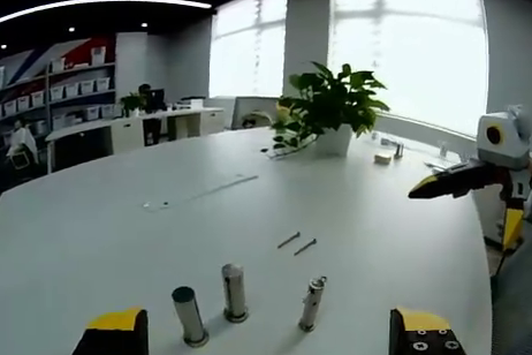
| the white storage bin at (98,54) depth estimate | 334.6 centimeters. |
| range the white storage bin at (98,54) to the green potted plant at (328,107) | 517.1 centimeters. |
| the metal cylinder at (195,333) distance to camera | 19.4 centimeters. |
